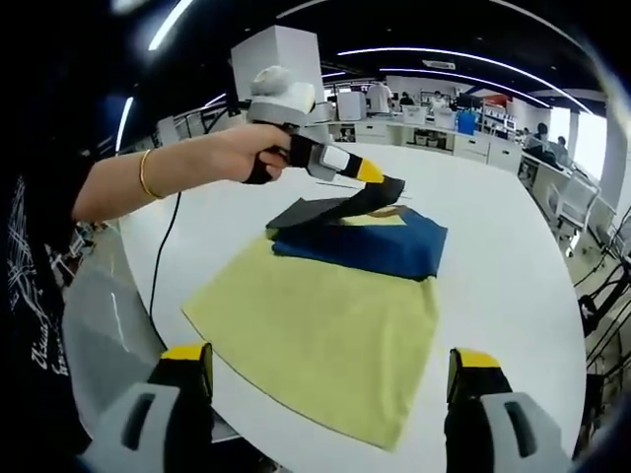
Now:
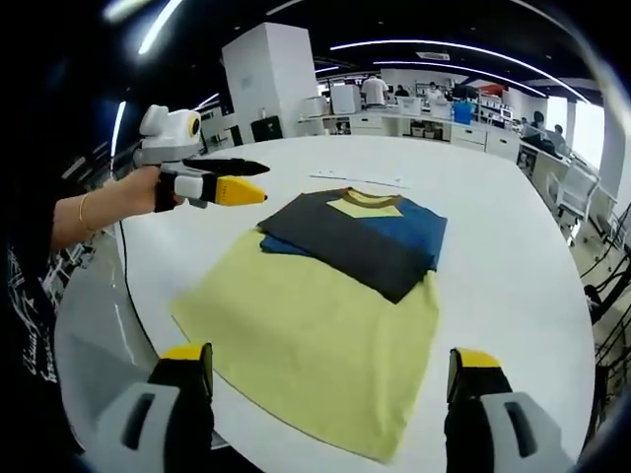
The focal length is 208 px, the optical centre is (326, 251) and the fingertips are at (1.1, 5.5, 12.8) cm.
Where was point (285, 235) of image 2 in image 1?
[294, 240]
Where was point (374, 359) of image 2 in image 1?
[377, 355]
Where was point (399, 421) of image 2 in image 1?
[402, 411]
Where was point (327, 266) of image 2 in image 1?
[335, 269]
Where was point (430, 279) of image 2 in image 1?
[430, 284]
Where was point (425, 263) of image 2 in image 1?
[426, 269]
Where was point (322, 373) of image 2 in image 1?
[330, 367]
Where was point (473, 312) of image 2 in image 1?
[470, 316]
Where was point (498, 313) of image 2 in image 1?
[493, 318]
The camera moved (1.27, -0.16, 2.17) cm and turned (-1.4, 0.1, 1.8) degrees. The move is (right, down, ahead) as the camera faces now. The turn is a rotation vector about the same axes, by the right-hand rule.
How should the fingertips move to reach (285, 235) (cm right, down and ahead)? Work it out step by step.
In image 1: (294, 240)
Lens distortion: small
Corrected for the turn = (294, 240) rotated by (1.4, -0.1, -1.8) degrees = (293, 236)
Parallax in x = 293 − 285 = 8 px, too small to triangulate
Depth ≈ 36.2 cm
Right of the camera = (x − centre x) × depth ÷ focal length = (285 − 326) × 36.2 ÷ 208 = -7.1 cm
Down from the camera = (y − centre y) × depth ÷ focal length = (235 − 251) × 36.2 ÷ 208 = -2.8 cm
From the fingertips = (right, down, depth) − fingertips = (-7.1, -2.8, 36.2) − (1.1, 5.5, 12.8) = (-8.2, -8.3, 23.4) cm
Is that point where the fingertips would close? no
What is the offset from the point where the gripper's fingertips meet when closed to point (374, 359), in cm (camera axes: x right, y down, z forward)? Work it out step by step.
In image 1: (377, 355)
Lens distortion: large, but it has little effect on this depth
Corrected for the turn = (377, 355) rotated by (1.4, -0.1, -1.8) degrees = (379, 347)
Parallax in y = 347 − 359 = -12 px
Pixels from centre = 347 − 251 = 96 px
Depth = (focal length × move down − pixels from centre × move ahead) ÷ parallax = (208 × (-0.16) − 96 × 2.17) ÷ (-12) = (-33.28 − 208.32) ÷ (-12) = -241.6 ÷ (-12) = 20.1 cm
Right of the camera ≈ 5.2 cm
Down from the camera ≈ 11.8 cm
From the fingertips = (right, down, depth) − fingertips = (5.2, 11.8, 20.1) − (1.1, 5.5, 12.8) = (4.1, 6.3, 7.3) cm
Is that point where the fingertips would close? no
